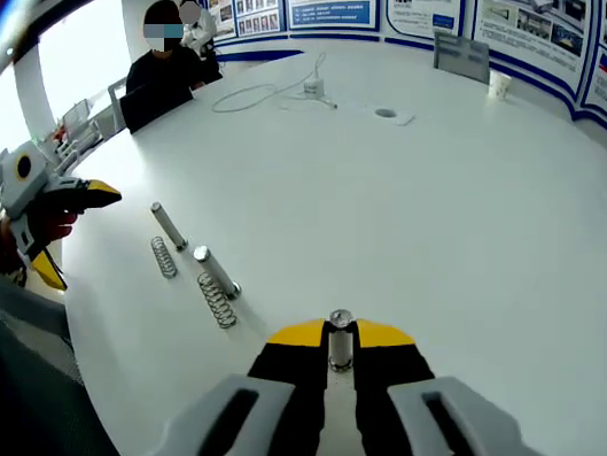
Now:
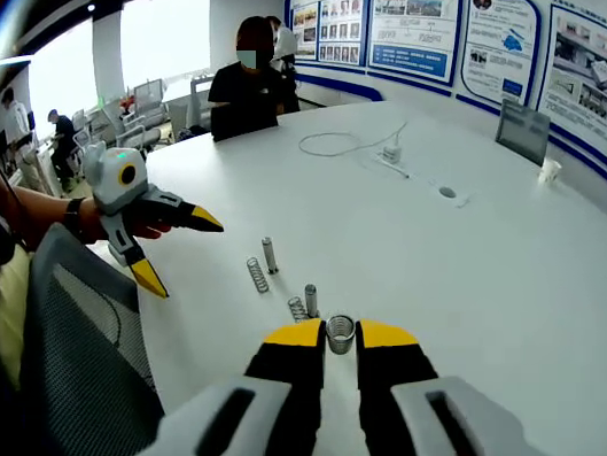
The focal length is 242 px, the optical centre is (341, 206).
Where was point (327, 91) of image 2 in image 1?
[252, 64]
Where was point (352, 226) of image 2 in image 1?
[272, 169]
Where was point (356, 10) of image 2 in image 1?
out of view
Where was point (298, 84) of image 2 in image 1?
[222, 64]
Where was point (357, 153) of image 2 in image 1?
[276, 98]
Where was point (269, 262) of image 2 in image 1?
[171, 236]
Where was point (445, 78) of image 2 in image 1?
[371, 24]
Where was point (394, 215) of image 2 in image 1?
[323, 146]
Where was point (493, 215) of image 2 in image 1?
[447, 128]
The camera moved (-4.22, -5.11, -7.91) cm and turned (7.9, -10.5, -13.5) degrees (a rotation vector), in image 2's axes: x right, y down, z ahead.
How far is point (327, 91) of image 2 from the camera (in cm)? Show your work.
In image 1: (252, 64)
Lens distortion: too large to triangulate
Estimated depth ~ 345.7 cm
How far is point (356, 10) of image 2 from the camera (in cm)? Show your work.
In image 1: out of view, so can't triangulate
Estimated depth ~ 230.4 cm
